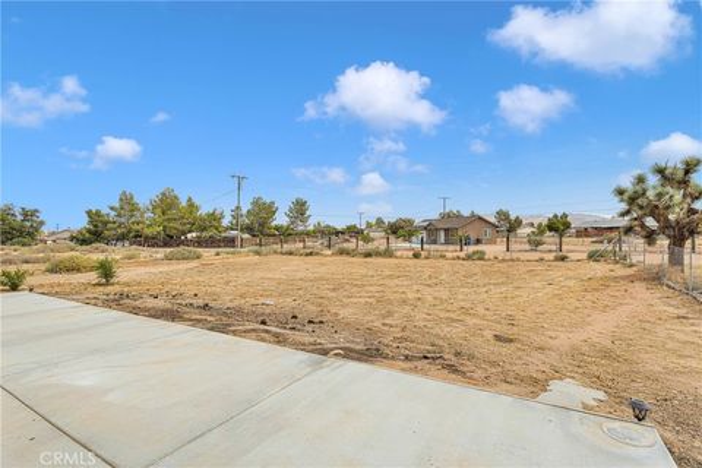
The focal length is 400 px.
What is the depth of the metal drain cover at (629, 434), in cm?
265.8
